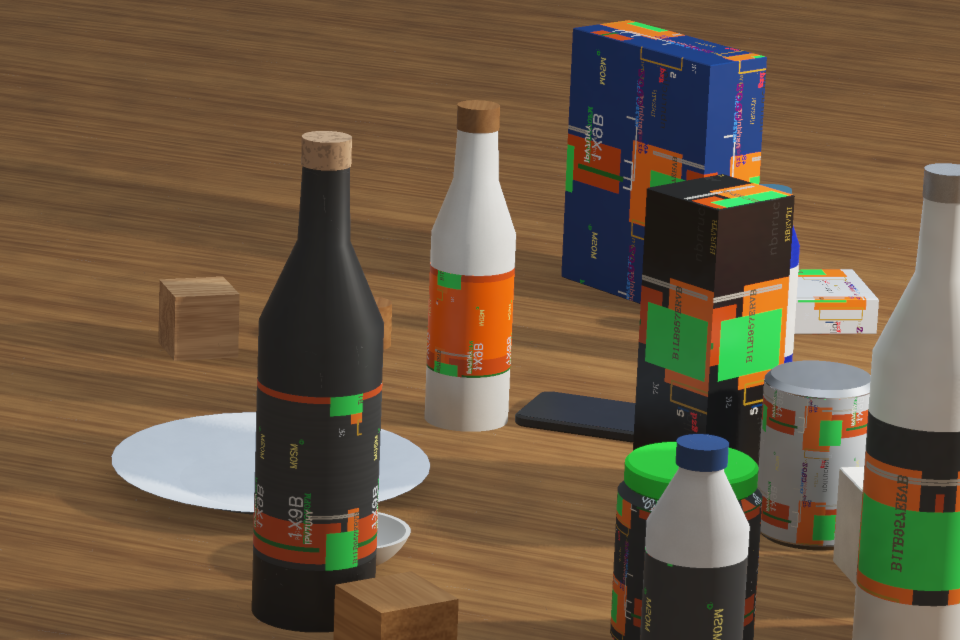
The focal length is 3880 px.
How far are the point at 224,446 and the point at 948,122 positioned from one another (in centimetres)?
127.5

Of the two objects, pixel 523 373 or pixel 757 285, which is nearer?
pixel 757 285

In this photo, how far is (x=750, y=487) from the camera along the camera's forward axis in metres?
2.317

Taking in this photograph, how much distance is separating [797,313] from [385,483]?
0.533 meters

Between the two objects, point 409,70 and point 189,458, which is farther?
point 409,70

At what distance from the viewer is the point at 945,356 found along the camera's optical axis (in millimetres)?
2292

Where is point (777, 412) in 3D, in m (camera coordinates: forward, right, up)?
(2.525, 0.194, -0.060)

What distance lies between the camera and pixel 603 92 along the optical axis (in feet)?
10.124

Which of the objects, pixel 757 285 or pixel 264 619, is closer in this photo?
pixel 264 619

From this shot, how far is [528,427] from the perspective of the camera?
2770 mm

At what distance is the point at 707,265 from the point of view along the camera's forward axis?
2.546 metres

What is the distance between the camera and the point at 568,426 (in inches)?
108.58

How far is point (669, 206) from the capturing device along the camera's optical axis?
256.5cm

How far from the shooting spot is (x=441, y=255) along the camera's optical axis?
2.730 metres

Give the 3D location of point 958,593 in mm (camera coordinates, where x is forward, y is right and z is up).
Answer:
(2335, 288, -165)

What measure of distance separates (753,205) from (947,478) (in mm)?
311

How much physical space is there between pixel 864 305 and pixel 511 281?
396 millimetres
